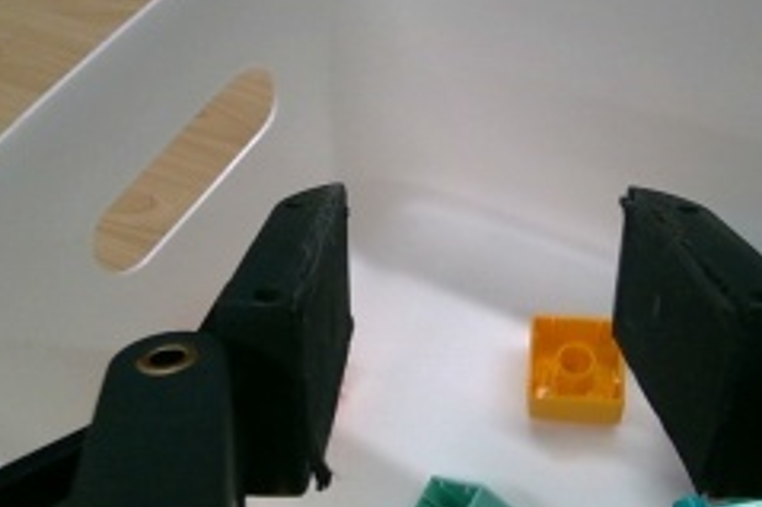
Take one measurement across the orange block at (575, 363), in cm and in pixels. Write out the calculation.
True span ≈ 3.5 cm
Edge pixels: (575, 317), (575, 419)
Span in the image = 419 − 317 = 102 px
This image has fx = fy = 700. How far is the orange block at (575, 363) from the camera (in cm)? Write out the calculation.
Distance = focal length × true span / span in the image = 700 × 3.5 / 102 = 24.0 cm
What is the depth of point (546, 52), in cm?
22.5
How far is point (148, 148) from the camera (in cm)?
20.4
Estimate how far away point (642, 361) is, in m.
0.093
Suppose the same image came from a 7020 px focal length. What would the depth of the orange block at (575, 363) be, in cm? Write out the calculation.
Distance = focal length × true span / span in the image = 7020 × 3.5 / 102 = 240.9 cm
